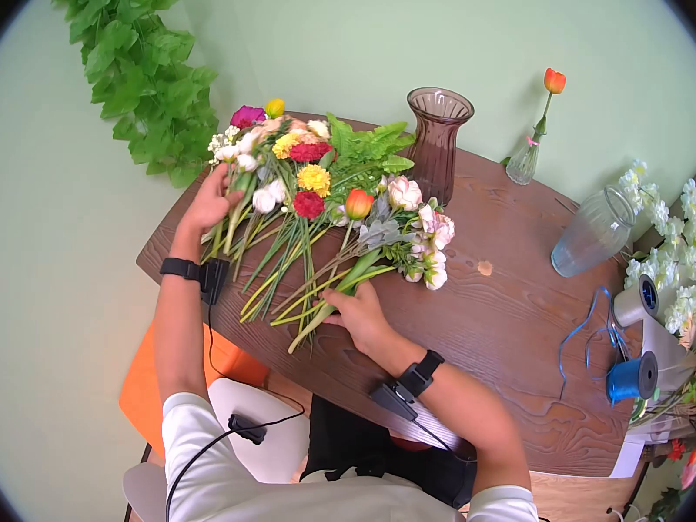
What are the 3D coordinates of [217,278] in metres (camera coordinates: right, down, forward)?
(-0.192, 0.026, 0.363)

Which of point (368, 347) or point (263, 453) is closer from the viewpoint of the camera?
point (368, 347)

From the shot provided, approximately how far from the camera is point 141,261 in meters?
0.498

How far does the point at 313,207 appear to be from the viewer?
356mm

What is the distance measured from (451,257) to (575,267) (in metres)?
0.265

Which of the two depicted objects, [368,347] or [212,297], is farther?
[212,297]

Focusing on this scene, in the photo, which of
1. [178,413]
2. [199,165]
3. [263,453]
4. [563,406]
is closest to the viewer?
[178,413]

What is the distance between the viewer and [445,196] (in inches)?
17.01

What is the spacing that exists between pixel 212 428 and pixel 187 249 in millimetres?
234

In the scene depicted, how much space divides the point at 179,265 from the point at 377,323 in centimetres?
27.7

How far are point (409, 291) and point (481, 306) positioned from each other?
0.408ft

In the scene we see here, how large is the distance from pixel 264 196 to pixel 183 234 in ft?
0.439

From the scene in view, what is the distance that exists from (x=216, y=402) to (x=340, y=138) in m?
0.704

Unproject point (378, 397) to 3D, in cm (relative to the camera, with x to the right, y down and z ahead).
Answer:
(4.0, 18.0, 32.0)

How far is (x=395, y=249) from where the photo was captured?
368 mm

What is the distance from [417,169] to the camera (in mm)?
399

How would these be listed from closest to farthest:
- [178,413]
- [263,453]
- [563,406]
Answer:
[178,413] < [563,406] < [263,453]

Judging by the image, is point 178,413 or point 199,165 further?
point 199,165

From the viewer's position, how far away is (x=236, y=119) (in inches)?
21.25

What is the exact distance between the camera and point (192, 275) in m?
0.325

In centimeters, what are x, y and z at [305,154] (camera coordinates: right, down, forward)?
(-5.8, -14.4, 34.0)

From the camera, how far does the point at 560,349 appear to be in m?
0.333

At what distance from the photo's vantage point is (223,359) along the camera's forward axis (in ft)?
2.343
